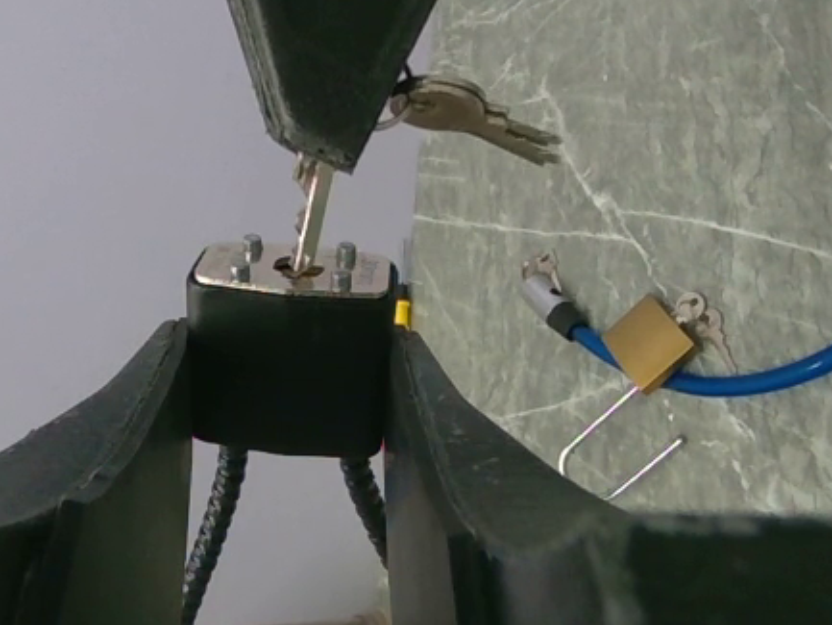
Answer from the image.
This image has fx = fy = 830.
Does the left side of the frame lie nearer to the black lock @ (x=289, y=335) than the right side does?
yes
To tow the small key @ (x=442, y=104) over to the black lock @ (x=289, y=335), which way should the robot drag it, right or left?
left
